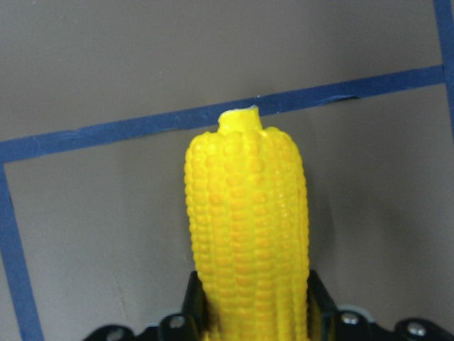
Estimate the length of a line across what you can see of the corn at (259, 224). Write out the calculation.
Physical size ≈ 4.7 cm
Edge pixels: (190, 229), (308, 221)
Apparent size = √((308 - 190)² + (229 - 221)²) = 118 px
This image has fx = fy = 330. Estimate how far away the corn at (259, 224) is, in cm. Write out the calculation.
Depth = focal length · physical size / apparent size = 330 · 4.7 / 118 = 13.1 cm
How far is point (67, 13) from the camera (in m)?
0.15
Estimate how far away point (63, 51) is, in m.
0.15
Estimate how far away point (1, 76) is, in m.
0.15
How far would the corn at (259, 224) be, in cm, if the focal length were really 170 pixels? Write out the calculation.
Depth = focal length · physical size / apparent size = 170 · 4.7 / 118 = 6.8 cm
